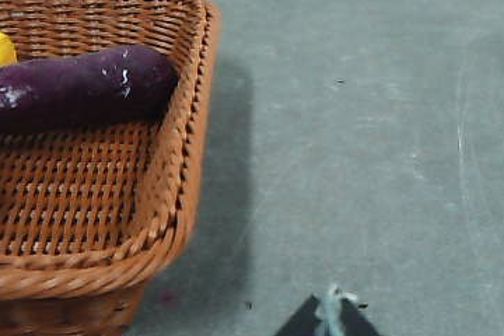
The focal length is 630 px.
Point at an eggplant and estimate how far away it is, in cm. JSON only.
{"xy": [125, 83], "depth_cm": 35.9}
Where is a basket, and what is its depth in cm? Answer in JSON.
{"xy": [73, 216], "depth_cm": 31.6}
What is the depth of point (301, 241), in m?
0.326
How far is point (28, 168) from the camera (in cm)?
34.2
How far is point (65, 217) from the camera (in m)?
0.314
